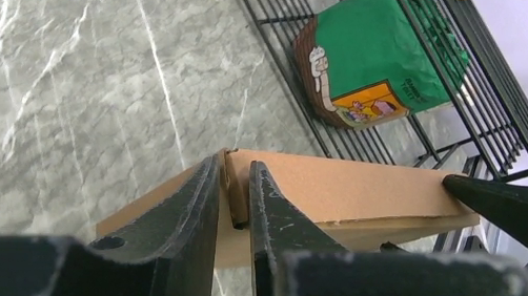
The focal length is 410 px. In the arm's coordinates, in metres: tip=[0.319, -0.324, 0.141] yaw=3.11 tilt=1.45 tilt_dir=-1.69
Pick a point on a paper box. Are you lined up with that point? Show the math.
Paper box: at (369, 205)
Spot straight below the gripper: (233, 170)
Error right in the image ≈ 0.074 m
Error up in the image ≈ 0.003 m
Image right, in the arm's axes = (cos(yaw), sin(yaw)) = (cos(3.11), sin(3.11)) = (-1.000, 0.032)
Image up, in the arm's axes = (-sin(yaw), cos(yaw)) = (-0.032, -1.000)
Move = error right × image right + error up × image up = 0.074 × (-1.000, 0.032) + 0.003 × (-0.032, -1.000) = (-0.074, -0.001) m
New position = tip + move = (0.319, -0.324) + (-0.074, -0.001) = (0.245, -0.325) m
Distance to move = √((-0.074)² + (-0.001)²) = 0.074 m
Lined up (within 0.02 m)? 0.074 ≥ 0.02, so no
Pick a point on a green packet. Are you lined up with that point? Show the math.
Green packet: at (364, 65)
Spot straight below the gripper: (233, 170)
Error right in the image ≈ 0.160 m
Error up in the image ≈ 0.159 m
Image right, in the arm's axes = (cos(yaw), sin(yaw)) = (cos(3.11), sin(3.11)) = (-1.000, 0.032)
Image up, in the arm's axes = (-sin(yaw), cos(yaw)) = (-0.032, -1.000)
Move = error right × image right + error up × image up = 0.160 × (-1.000, 0.032) + 0.159 × (-0.032, -1.000) = (-0.165, -0.154) m
New position = tip + move = (0.319, -0.324) + (-0.165, -0.154) = (0.154, -0.478) m
Distance to move = √((-0.165)² + (-0.154)²) = 0.226 m
Lined up (within 0.02 m)? 0.226 ≥ 0.02, so no
